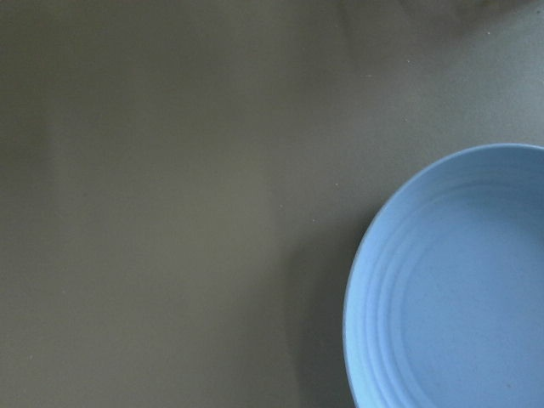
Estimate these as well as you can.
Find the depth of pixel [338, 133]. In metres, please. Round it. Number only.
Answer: 0.27
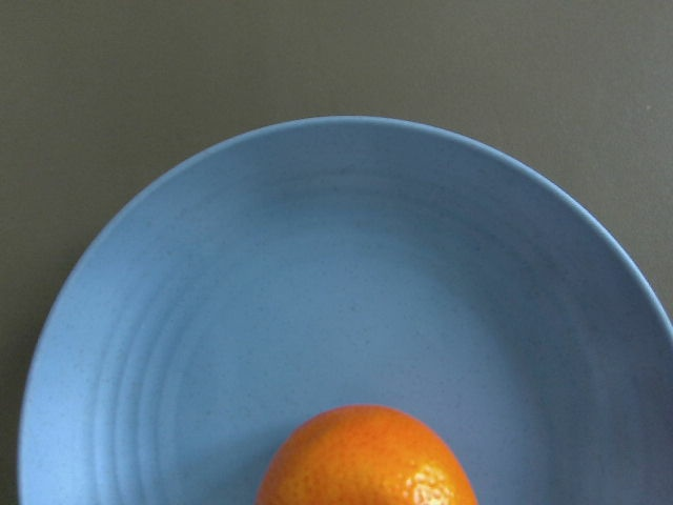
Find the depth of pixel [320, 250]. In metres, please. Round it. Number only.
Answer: 0.19
